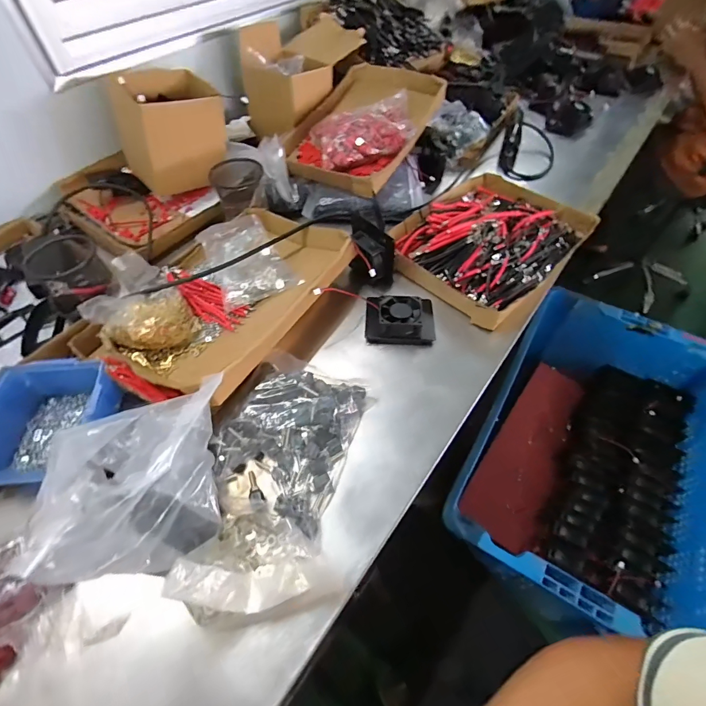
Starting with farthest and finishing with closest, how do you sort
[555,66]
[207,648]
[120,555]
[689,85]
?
[689,85] → [555,66] → [207,648] → [120,555]

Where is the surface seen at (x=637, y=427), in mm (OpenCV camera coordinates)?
(598, 156, 808)

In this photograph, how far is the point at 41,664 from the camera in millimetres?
338

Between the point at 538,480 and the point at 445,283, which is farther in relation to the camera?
the point at 538,480

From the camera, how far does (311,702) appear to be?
89.3 cm

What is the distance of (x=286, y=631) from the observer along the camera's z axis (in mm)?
351

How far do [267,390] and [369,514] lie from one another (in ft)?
0.61

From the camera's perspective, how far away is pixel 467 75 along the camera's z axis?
93.6 centimetres

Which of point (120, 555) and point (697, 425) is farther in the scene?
point (697, 425)

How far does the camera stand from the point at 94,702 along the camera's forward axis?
1.079ft

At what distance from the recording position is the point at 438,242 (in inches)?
24.16

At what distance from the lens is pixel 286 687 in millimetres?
322

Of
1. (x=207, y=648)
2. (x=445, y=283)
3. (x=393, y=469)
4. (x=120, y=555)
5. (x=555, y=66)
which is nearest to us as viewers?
(x=120, y=555)

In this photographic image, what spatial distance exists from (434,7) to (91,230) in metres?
1.10

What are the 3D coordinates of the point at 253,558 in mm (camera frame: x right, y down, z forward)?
(-99, 204, 380)

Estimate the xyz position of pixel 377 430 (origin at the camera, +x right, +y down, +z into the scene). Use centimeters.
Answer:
(3.1, 10.0, 49.4)

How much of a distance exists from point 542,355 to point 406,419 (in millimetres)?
570

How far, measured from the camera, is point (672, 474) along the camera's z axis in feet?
2.40

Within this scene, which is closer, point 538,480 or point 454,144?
point 538,480

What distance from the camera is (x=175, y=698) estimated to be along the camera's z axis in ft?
1.06

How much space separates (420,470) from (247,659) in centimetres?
23.8

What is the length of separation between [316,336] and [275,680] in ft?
1.41

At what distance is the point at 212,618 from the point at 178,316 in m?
0.35
